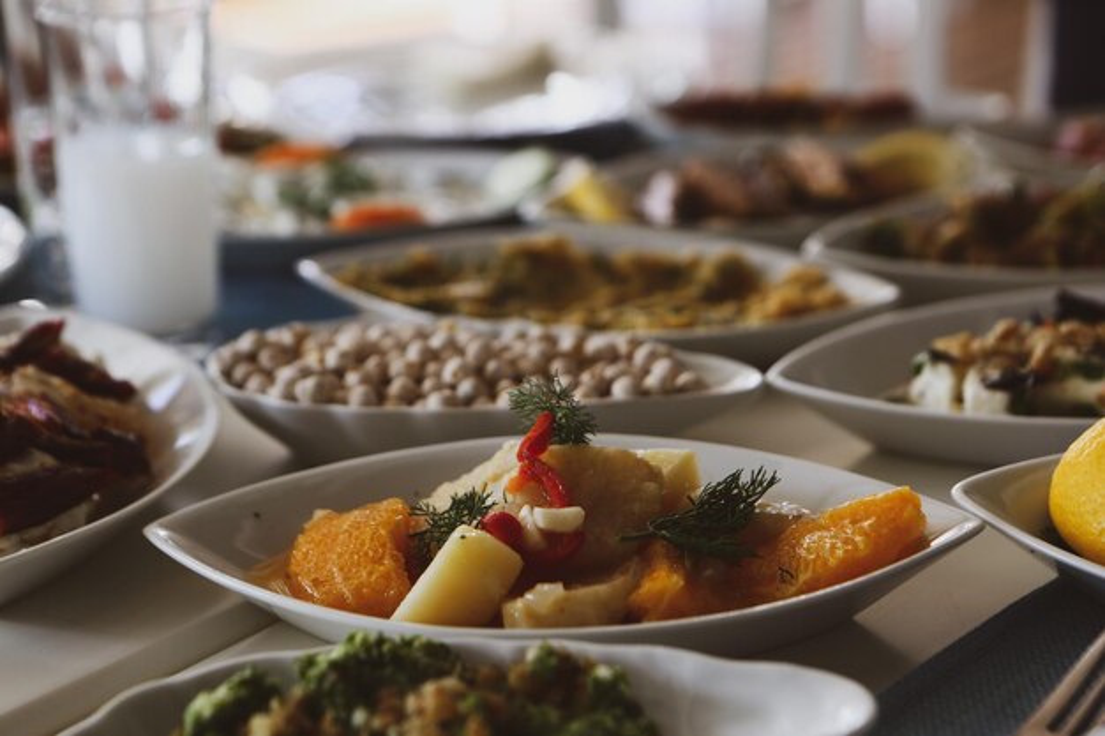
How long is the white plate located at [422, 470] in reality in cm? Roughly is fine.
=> 24 cm
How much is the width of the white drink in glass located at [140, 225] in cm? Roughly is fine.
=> 6 cm
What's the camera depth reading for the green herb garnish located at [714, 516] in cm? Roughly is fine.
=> 62 cm
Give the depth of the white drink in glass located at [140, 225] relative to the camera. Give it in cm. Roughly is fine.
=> 96 cm
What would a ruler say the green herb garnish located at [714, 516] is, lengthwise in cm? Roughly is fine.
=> 4 cm
